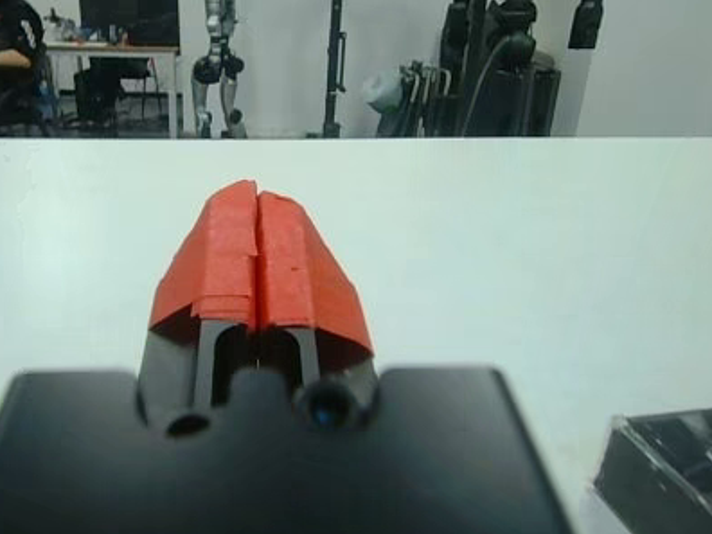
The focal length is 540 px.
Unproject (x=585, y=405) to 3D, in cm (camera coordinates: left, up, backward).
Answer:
(-8.6, -5.3, -22.9)

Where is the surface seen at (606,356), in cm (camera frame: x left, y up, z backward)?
(-11.0, -4.0, -26.7)

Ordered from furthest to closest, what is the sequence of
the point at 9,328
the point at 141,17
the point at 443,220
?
1. the point at 141,17
2. the point at 443,220
3. the point at 9,328

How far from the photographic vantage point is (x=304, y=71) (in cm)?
267.0

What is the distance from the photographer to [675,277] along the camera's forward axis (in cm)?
36.5

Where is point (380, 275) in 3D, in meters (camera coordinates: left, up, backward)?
(-0.013, -0.005, -0.318)

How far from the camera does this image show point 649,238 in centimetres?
42.9

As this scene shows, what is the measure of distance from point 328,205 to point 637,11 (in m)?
1.78

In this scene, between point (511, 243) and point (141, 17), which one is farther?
point (141, 17)

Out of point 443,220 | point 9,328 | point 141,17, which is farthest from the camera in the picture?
point 141,17

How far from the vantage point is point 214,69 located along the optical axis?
241.7 centimetres

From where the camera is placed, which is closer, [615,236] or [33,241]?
[33,241]

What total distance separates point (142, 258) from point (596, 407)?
236 mm

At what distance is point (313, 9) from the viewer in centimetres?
257.9

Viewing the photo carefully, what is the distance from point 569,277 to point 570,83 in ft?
5.97

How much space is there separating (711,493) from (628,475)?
22 mm

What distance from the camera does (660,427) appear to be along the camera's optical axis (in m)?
0.18

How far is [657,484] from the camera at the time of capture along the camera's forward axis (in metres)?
0.16

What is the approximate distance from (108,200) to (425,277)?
0.25 metres

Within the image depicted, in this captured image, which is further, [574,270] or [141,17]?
[141,17]

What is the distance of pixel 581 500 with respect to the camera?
0.18m

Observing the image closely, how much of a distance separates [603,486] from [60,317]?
0.726 ft

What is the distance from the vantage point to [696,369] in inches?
10.46
